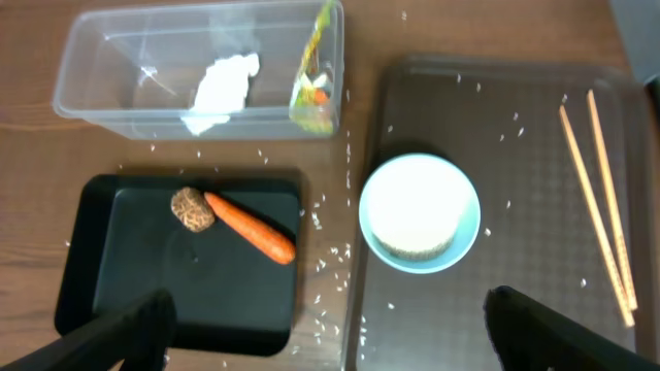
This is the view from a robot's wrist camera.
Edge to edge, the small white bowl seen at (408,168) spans 0.120 m.
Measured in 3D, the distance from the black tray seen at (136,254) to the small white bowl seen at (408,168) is 0.347 m.
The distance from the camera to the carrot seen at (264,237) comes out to 0.370 m.
